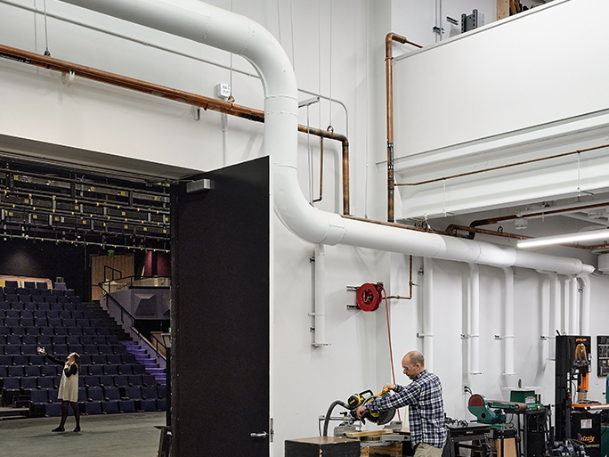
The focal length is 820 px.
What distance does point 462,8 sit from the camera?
9.82 m

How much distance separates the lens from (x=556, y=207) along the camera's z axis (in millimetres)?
9298

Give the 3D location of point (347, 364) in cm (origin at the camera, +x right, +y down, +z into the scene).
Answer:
(45, 140, 844)

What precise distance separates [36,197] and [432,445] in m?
9.50

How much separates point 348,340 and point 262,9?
3.45m

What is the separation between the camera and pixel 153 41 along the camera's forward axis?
7000mm

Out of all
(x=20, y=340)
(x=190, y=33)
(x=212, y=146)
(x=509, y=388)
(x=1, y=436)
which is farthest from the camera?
(x=20, y=340)

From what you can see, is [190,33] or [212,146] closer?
[190,33]

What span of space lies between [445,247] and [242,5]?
10.9 ft

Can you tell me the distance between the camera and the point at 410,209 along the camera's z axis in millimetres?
8835

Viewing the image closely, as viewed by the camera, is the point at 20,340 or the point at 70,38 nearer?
the point at 70,38

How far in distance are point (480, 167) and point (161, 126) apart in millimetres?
3189

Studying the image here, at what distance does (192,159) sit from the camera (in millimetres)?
7257

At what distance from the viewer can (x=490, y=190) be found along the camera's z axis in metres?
8.05

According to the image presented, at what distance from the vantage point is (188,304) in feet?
23.9

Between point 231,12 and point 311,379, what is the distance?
3.62 m

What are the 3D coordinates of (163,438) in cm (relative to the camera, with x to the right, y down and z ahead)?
(-132, 197, 771)

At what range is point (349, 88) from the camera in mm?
8805

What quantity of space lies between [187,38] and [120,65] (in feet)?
2.19

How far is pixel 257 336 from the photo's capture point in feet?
21.0

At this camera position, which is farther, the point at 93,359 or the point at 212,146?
the point at 93,359

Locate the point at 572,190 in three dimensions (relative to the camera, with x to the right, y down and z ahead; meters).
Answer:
(2.42, -0.35, 7.30)

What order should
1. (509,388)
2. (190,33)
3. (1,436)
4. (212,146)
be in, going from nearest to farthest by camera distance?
1. (190,33)
2. (212,146)
3. (509,388)
4. (1,436)
